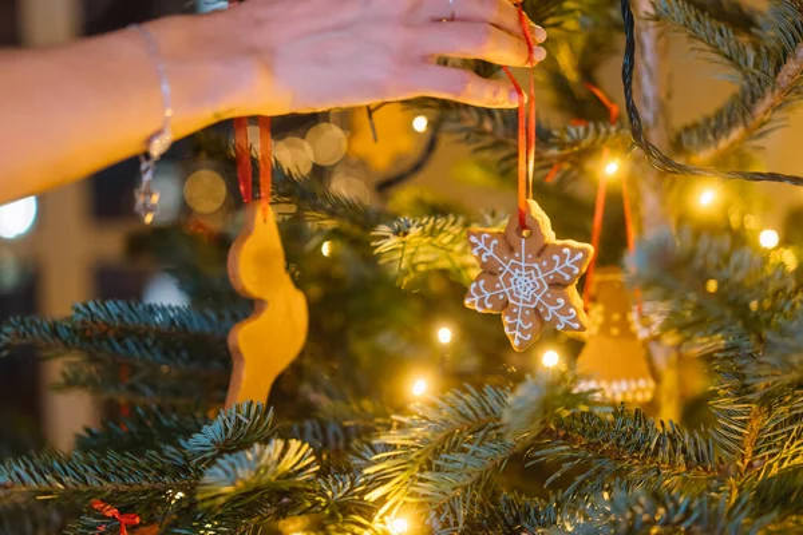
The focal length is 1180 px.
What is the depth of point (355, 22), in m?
0.596
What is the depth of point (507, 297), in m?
0.610
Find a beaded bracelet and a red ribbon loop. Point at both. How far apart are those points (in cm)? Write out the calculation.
Beaded bracelet: pixel (155, 142), depth ≈ 57.5 cm
Red ribbon loop: pixel (601, 199), depth ≈ 69.5 cm
Gap in the image plane ≈ 23.9 cm
Depth gap = 69.5 − 57.5 = 12.0 cm
Total distance = √(gap in the image plane² + depth gap²) = √(23.9² + 12.0²) = 26.7 cm
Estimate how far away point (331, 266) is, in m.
0.894
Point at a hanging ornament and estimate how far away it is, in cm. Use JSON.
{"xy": [529, 250], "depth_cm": 60.5}
